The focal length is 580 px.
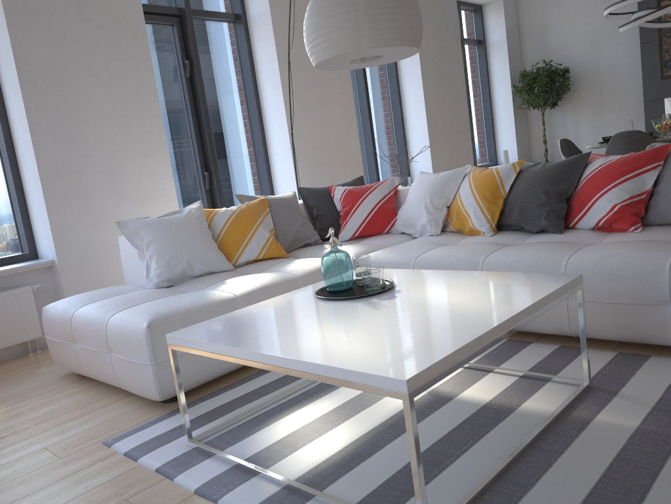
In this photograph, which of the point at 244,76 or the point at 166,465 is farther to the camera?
the point at 244,76

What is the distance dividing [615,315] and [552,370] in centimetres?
37

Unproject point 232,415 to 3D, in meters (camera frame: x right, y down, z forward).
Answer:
(-0.42, 0.67, 2.40)

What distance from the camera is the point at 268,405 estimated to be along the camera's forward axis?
2442 mm

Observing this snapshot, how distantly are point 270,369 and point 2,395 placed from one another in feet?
7.17

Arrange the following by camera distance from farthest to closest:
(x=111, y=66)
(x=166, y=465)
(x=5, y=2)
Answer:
(x=111, y=66), (x=5, y=2), (x=166, y=465)

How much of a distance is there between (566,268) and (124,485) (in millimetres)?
1969

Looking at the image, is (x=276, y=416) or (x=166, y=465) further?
(x=276, y=416)

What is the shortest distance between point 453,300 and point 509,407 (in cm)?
47

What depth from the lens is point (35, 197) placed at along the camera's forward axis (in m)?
4.02

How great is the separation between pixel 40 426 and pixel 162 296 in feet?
2.63

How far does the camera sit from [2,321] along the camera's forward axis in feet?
12.4

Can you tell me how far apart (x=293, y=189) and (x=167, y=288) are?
2.58 meters

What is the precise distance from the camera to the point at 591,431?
1861 mm

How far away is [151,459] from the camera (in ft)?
6.92

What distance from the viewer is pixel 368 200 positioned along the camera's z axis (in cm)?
410

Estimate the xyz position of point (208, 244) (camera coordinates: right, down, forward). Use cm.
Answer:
(-75, -4, 342)

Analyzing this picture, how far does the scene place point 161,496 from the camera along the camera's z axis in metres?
1.87

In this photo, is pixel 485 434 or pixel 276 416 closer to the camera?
pixel 485 434

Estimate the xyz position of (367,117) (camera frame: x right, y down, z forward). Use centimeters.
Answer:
(38, -158, 686)

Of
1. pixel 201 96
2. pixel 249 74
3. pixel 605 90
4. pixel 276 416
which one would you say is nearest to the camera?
pixel 276 416

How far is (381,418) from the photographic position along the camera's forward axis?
7.12 ft

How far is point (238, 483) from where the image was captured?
6.06ft
